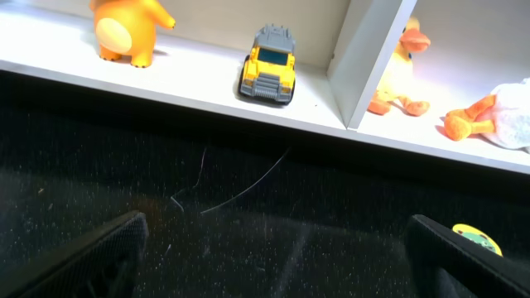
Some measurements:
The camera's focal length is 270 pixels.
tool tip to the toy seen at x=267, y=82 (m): 0.21
